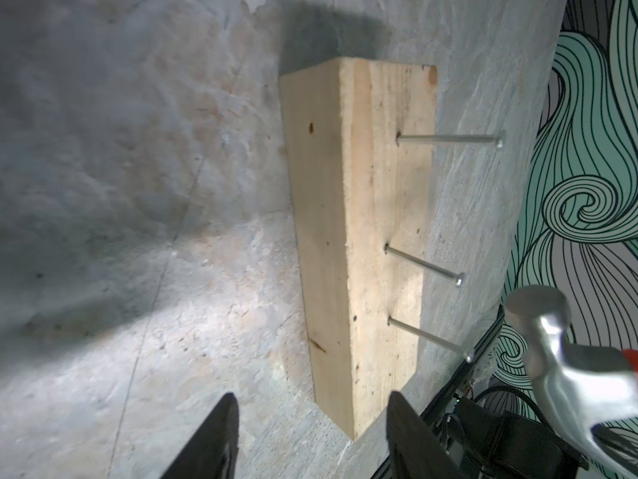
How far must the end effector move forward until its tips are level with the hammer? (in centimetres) Roughly 1.9 centimeters.
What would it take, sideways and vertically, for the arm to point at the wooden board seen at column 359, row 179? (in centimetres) 2.1 centimeters to the right, 5.9 centimeters up.
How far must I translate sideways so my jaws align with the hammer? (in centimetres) 12.5 centimeters to the right.
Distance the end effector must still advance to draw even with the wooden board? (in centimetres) Roughly 5.8 centimeters.
